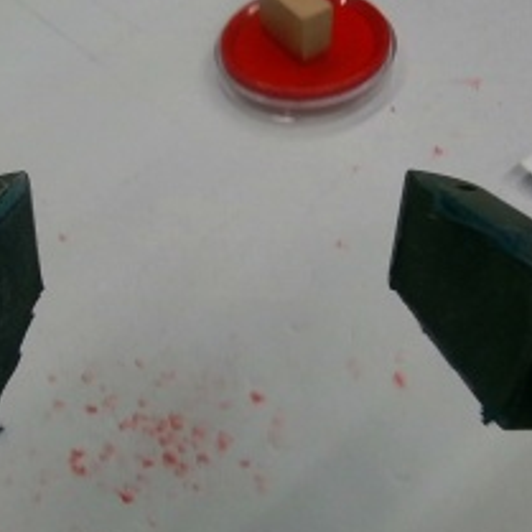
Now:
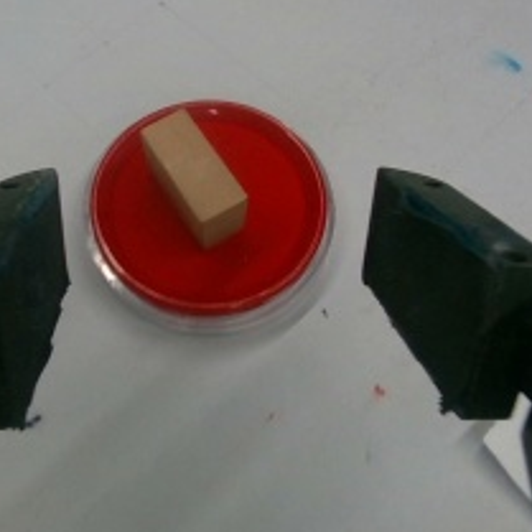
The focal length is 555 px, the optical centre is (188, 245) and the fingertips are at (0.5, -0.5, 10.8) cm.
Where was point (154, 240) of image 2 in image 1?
[263, 61]
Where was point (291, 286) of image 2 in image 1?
[366, 80]
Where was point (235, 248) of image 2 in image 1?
[324, 62]
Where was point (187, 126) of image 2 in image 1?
out of view
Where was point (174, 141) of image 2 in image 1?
out of view
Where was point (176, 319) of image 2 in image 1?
[280, 104]
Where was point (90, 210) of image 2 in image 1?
[218, 49]
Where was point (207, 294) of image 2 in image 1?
[302, 84]
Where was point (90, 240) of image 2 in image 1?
[217, 66]
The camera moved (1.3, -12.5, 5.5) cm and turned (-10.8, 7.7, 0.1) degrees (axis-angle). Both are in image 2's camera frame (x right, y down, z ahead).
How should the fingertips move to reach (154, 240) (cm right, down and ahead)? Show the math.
Match in image 1: (263, 61)
Lens distortion: small
Without the rotation = (263, 61) rotated by (10.8, -7.7, -0.1) degrees = (190, -62)
Disparity in y = -62 − 240 = -302 px
Pixels from centre = -62 − 245 = -307 px
Depth = (focal length × move down − pixels from centre × move ahead) ÷ disparity = (555 × (-12.5) − (-307) × 5.5) ÷ (-302) = (-6937.5 − (-1688.5)) ÷ (-302) = -5249 ÷ (-302) = 17.4 cm
Right of the camera = (x − centre x) × depth ÷ focal length = (154 − 188) × 17.4 ÷ 555 = -1.1 cm
Down from the camera = (y − centre y) × depth ÷ focal length = (240 − 245) × 17.4 ÷ 555 = -0.2 cm
From the fingertips = (right, down, depth) − fingertips = (-1.1, -0.2, 17.4) − (0.5, -0.5, 10.8) = (-1.6, 0.3, 6.6) cm
Is that point where the fingertips would close? no
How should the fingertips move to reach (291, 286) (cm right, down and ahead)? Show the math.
Match in image 1: (366, 80)
Lens distortion: small
Without the rotation = (366, 80) rotated by (10.8, -7.7, -0.1) degrees = (296, -34)
Disparity in y = -34 − 286 = -320 px
Pixels from centre = -34 − 245 = -279 px
Depth = (focal length × move down − pixels from centre × move ahead) ÷ disparity = (555 × (-12.5) − (-279) × 5.5) ÷ (-320) = (-6937.5 − (-1534.5)) ÷ (-320) = -5403 ÷ (-320) = 16.9 cm
Right of the camera = (x − centre x) × depth ÷ focal length = (291 − 188) × 16.9 ÷ 555 = 3.1 cm
Down from the camera = (y − centre y) × depth ÷ focal length = (286 − 245) × 16.9 ÷ 555 = 1.2 cm
From the fingertips = (right, down, depth) − fingertips = (3.1, 1.2, 16.9) − (0.5, -0.5, 10.8) = (2.6, 1.7, 6.1) cm
Is that point where the fingertips would close? no
